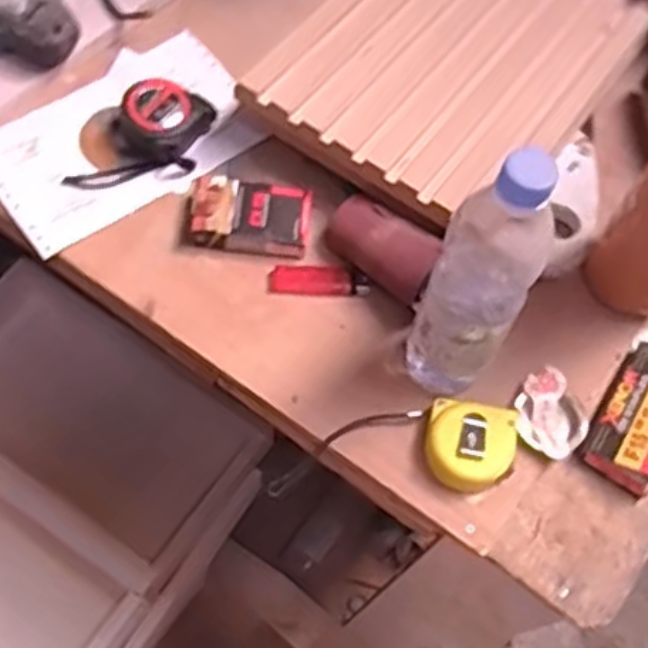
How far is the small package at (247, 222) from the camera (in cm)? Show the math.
Edges: (186, 207), (310, 226)
Real span ≈ 10.5 cm
Span in pixels = √((310 - 186)² + (226 - 207)²) = 125 px
Focal length ≈ 870 px
Depth = focal length · real span / span in pixels = 870 · 10.5 / 125 = 73.1 cm
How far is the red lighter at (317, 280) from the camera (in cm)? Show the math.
Edges: (266, 281), (368, 285)
Real span ≈ 8.4 cm
Span in pixels = √((368 - 266)² + (285 - 281)²) = 102 px
Depth = focal length · real span / span in pixels = 870 · 8.4 / 102 = 71.6 cm
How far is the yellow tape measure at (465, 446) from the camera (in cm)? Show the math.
Edges: (422, 443), (519, 443)
Real span ≈ 7.3 cm
Span in pixels = 519 - 422 = 97 px
Depth = focal length · real span / span in pixels = 870 · 7.3 / 97 = 65.5 cm
